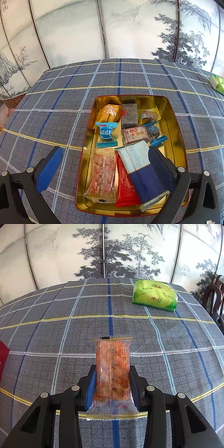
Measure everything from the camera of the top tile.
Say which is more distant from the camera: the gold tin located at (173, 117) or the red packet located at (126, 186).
the gold tin
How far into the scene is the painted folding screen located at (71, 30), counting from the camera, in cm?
52.6 cm
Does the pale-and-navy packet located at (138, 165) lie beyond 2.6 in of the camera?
yes
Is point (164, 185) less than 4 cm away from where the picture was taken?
no
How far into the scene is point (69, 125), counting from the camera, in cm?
25.9 cm
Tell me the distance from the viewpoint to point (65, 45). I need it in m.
0.606 m
